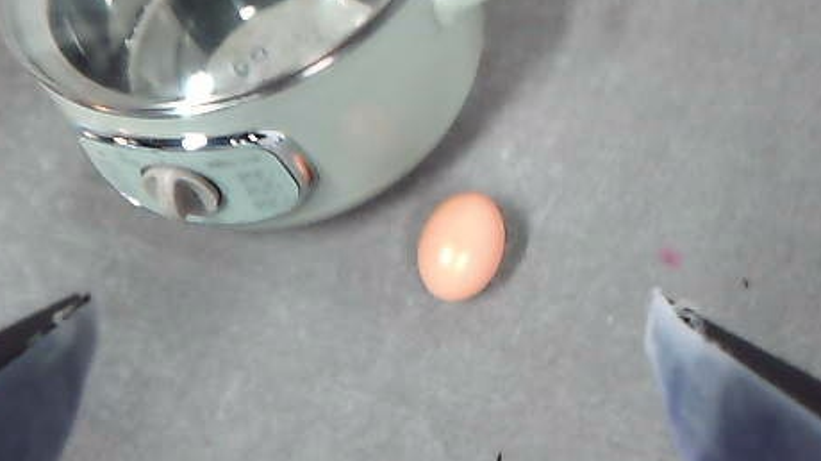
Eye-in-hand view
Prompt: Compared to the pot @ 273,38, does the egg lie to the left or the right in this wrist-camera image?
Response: Right.

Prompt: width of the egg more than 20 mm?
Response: Yes.

